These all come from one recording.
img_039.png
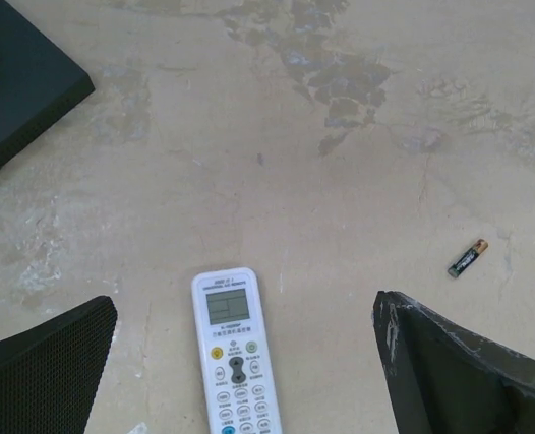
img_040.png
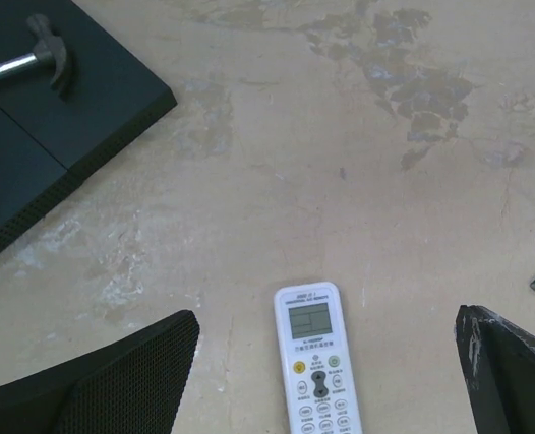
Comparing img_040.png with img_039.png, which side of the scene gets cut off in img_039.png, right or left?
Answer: left
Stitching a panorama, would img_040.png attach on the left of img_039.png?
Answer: yes
